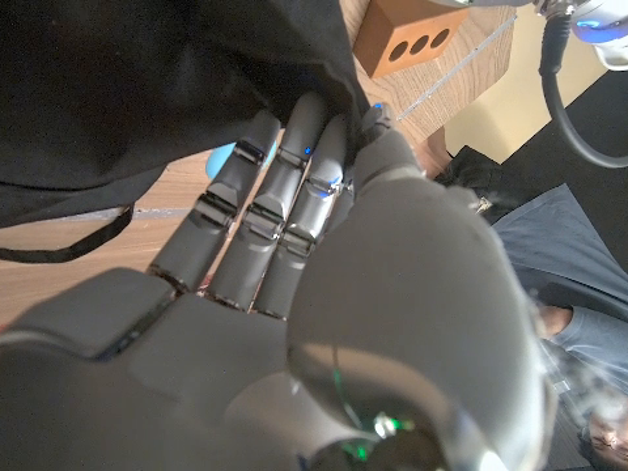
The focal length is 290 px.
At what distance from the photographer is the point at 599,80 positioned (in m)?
1.522

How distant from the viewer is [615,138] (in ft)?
4.669

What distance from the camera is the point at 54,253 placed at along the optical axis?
31.6 cm

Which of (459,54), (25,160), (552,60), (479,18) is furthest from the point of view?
(459,54)

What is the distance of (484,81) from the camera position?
2.008 feet

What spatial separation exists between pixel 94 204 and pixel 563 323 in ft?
3.810

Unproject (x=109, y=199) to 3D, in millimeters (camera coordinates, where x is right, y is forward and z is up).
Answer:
(-192, 261, 31)

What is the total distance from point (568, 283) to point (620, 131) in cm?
95.7

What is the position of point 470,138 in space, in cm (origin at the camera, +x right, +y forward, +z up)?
(74.9, 148.0, 43.3)

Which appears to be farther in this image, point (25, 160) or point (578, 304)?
point (578, 304)

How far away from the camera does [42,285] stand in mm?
359

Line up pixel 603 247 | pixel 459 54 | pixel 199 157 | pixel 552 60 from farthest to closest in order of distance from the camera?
pixel 603 247 → pixel 459 54 → pixel 199 157 → pixel 552 60

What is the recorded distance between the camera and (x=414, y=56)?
0.333 meters

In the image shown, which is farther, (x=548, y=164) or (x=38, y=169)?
(x=548, y=164)

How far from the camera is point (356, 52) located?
31.2 centimetres

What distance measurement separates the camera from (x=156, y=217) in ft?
1.238

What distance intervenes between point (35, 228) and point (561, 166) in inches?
76.74

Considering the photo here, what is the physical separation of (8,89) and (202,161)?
18.3cm

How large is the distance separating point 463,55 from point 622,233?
1.405 m

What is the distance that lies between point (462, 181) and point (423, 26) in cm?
86.0

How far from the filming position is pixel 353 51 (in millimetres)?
314

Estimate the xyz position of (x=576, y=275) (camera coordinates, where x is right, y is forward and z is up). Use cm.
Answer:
(78.1, 92.6, -11.2)
